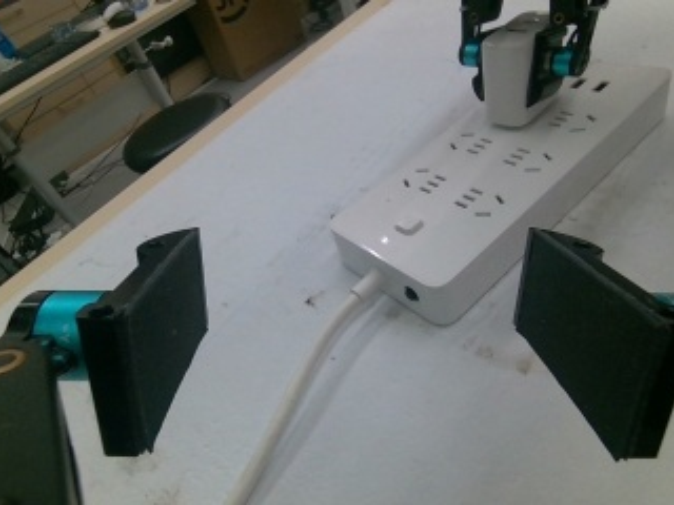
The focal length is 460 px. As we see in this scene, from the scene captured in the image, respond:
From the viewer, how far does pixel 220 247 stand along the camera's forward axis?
33.1cm

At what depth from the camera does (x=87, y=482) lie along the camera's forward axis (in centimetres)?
22.0

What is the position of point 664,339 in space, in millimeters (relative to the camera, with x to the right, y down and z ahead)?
(48, 13, 68)

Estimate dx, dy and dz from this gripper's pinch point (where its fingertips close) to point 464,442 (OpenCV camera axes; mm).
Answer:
(46, 70, 73)

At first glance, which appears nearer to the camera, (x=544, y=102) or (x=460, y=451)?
(x=460, y=451)

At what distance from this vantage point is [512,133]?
0.277m

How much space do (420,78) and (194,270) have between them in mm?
386

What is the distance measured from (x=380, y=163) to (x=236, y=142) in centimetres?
17.2

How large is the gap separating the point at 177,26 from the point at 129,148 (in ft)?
5.220

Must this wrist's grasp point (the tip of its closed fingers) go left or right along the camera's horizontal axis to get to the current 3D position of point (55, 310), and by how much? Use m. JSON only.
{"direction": "left", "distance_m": 0.054}

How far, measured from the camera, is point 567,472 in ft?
0.557

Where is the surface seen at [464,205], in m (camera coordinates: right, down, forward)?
(0.067, -0.025, 0.245)

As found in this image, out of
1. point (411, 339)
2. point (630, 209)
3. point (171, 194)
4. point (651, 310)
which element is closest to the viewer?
point (651, 310)

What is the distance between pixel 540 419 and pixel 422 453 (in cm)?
4.9

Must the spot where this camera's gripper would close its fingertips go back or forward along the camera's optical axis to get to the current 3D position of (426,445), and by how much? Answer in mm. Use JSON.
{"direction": "forward", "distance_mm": 77}

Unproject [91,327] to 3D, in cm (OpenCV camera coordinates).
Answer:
(-3.7, 1.1, 6.8)

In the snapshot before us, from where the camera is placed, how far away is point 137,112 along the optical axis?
1.803 meters

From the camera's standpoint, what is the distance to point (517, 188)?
243 millimetres

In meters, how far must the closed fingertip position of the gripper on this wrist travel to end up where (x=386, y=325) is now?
0.131

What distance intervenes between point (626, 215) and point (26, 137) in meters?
1.982

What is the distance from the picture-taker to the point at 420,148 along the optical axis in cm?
34.8

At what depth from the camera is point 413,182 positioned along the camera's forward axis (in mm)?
271

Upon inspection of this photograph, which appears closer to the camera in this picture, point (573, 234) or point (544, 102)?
point (573, 234)

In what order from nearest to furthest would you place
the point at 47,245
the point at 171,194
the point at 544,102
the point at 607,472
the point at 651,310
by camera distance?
the point at 651,310, the point at 607,472, the point at 544,102, the point at 171,194, the point at 47,245

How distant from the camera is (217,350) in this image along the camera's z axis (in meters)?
0.261

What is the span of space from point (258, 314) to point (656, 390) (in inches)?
8.79

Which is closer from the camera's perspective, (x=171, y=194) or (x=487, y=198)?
(x=487, y=198)
